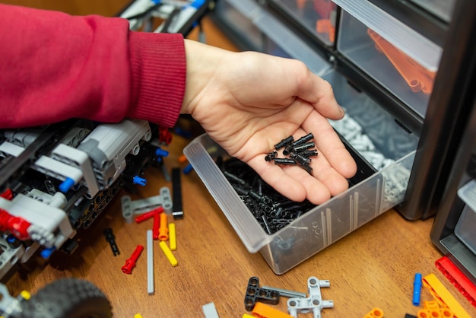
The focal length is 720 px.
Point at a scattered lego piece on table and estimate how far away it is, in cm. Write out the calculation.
Location: (150, 262)
Edges: (149, 230), (150, 294)
Size in pixels = √((150 - 149)² + (294 - 230)²) = 64 px
Real size ≈ 4.6 cm
Distance = focal length × real size / size in pixels = 720 × 4.6 / 64 = 51.7 cm
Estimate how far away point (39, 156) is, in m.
0.467
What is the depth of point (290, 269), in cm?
50.6
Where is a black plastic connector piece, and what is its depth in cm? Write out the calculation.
Location: (259, 294)
Edges: (246, 292), (278, 298)
Size in pixels = √((278 - 246)² + (298 - 292)²) = 33 px
Real size ≈ 2.2 cm
Distance = focal length × real size / size in pixels = 720 × 2.2 / 33 = 48.0 cm
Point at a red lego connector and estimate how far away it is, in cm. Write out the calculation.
Location: (132, 260)
Edges: (124, 272), (141, 245)
Size in pixels = √((141 - 124)² + (272 - 245)²) = 32 px
Real size ≈ 2.3 cm
Distance = focal length × real size / size in pixels = 720 × 2.3 / 32 = 51.7 cm
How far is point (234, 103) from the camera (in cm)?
51.1
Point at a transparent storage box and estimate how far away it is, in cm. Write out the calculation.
Location: (318, 217)
Edges: (227, 217), (412, 162)
Size in pixels = √((412 - 227)² + (217 - 162)²) = 193 px
Real size ≈ 13.3 cm
Distance = focal length × real size / size in pixels = 720 × 13.3 / 193 = 49.6 cm
